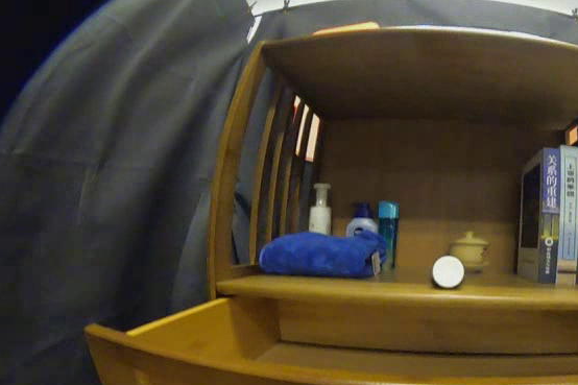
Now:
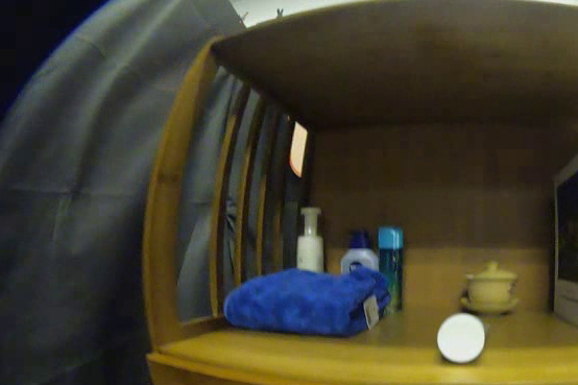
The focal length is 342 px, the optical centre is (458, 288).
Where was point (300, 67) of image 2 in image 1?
[334, 67]
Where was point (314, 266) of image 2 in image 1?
[324, 230]
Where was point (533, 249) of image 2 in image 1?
[502, 224]
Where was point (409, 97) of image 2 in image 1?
[413, 97]
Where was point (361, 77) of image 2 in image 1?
[380, 80]
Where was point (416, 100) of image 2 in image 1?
[418, 99]
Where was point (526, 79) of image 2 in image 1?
[510, 92]
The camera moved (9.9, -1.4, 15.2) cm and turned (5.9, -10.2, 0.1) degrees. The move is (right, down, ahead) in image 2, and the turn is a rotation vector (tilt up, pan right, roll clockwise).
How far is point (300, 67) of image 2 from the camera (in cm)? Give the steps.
In image 1: (334, 67)
Lens distortion: too large to triangulate
Depth by eye ≈ 34.8 cm
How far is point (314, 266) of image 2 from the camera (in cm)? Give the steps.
In image 1: (324, 230)
Lens distortion: too large to triangulate
Depth by eye ≈ 56.8 cm
